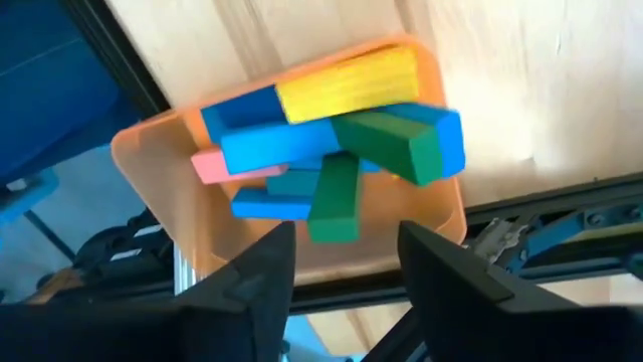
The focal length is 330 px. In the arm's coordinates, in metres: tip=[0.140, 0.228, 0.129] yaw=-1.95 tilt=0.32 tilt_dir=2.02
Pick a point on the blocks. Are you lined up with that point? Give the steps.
Blocks: at (332, 141)
Spot straight below the gripper: (368, 150)
Gap right in the image: about -0.023 m
Gap up in the image: about -0.010 m (measured in the arm's xy plane; from this camera angle, the point appears above the landing spot)
Image right, in the arm's axes = (cos(yaw), sin(yaw)) = (cos(-1.95), sin(-1.95)) = (-0.370, -0.929)
Image up, in the arm's axes = (-sin(yaw), cos(yaw)) = (0.929, -0.370)
Move = gap right * image right + gap up * image up = -0.023 * (-0.370, -0.929) + (-0.010) * (0.929, -0.370) = (-0.001, 0.025) m
Target = tip + move = (0.140, 0.228) + (-0.001, 0.025) = (0.139, 0.253) m
Length of the move = sqrt((-0.001)^2 + 0.025^2) = 0.025 m
Lined up (within 0.02 m)? 0.025 >= 0.02, so no
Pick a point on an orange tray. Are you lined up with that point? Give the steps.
Orange tray: at (161, 201)
Spot straight below the gripper: (368, 150)
Gap right in the image: about -0.132 m
Gap up in the image: about -0.053 m
Image right, in the arm's axes = (cos(yaw), sin(yaw)) = (cos(-1.95), sin(-1.95)) = (-0.370, -0.929)
Image up, in the arm's axes = (-sin(yaw), cos(yaw)) = (0.929, -0.370)
Move = gap right * image right + gap up * image up = -0.132 * (-0.370, -0.929) + (-0.053) * (0.929, -0.370) = (0.000, 0.142) m
Target = tip + move = (0.140, 0.228) + (0.000, 0.142) = (0.140, 0.370) m
Length of the move = sqrt(0.000^2 + 0.142^2) = 0.142 m
Lined up (within 0.02 m)? 0.142 >= 0.02, so no
